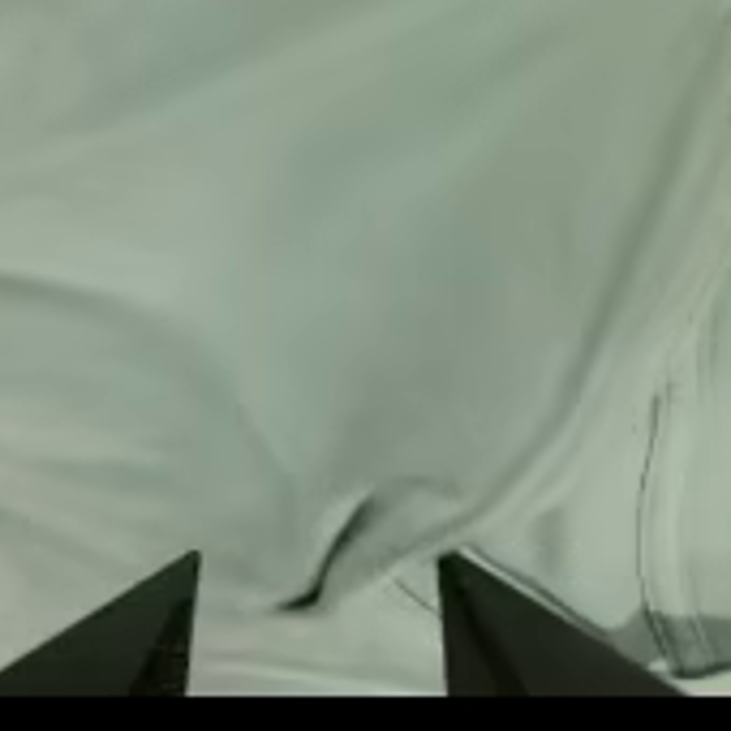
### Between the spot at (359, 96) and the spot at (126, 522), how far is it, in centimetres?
~13.6 cm

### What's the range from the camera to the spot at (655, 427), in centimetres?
Looks like 24.1 cm.

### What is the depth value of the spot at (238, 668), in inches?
11.6 in or so.

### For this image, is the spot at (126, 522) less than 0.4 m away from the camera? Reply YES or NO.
YES.

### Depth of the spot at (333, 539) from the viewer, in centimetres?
It's roughly 26.8 cm from the lens.

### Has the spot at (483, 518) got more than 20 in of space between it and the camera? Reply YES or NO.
NO.

